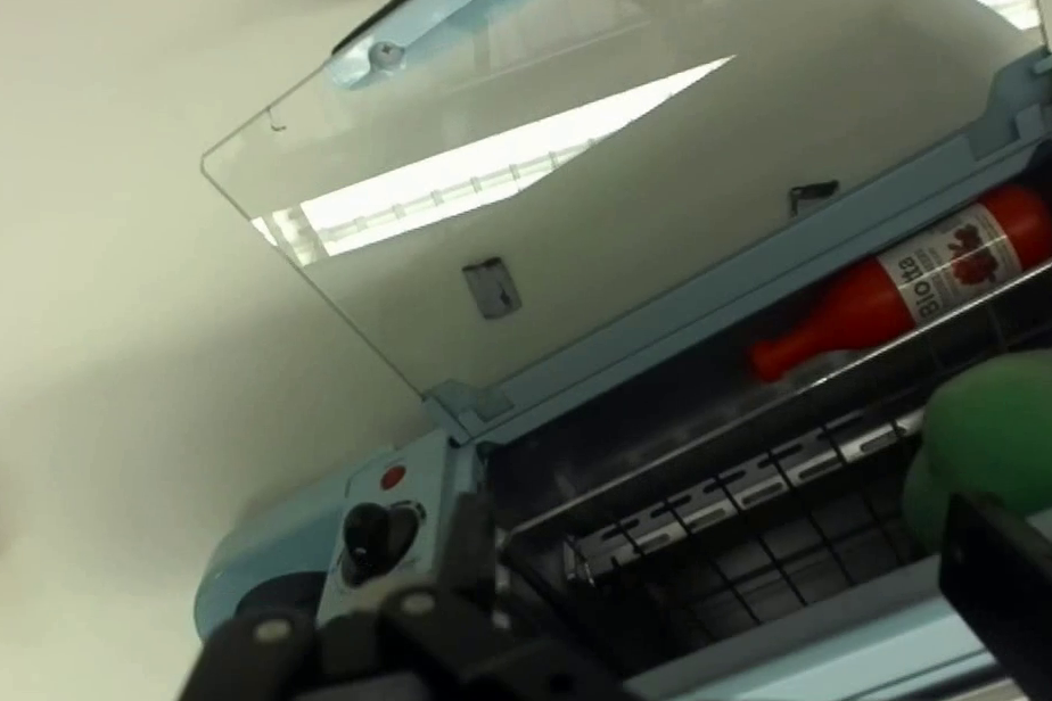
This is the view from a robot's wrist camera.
the red bottle range from camera: 30.1 cm
the red bottle measured width: 2.9 cm
